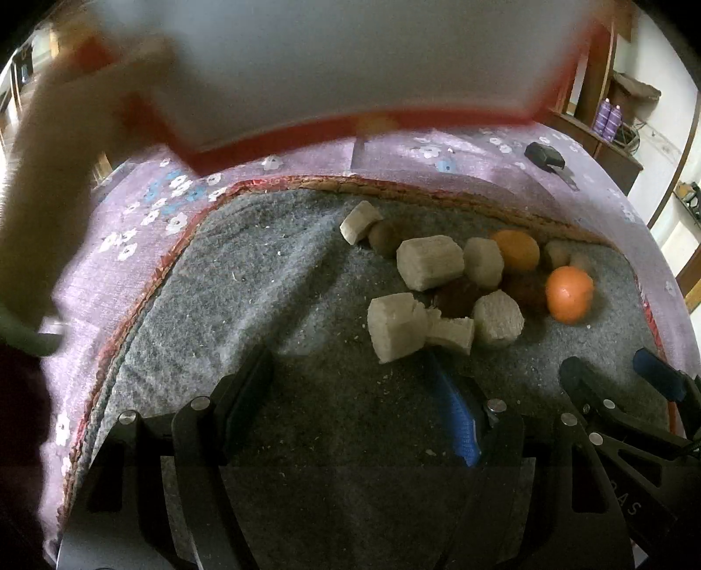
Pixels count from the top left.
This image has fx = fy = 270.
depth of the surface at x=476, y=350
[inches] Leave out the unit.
4.7

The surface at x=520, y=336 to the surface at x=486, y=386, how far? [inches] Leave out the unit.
1.5

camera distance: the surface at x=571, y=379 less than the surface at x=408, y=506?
No.

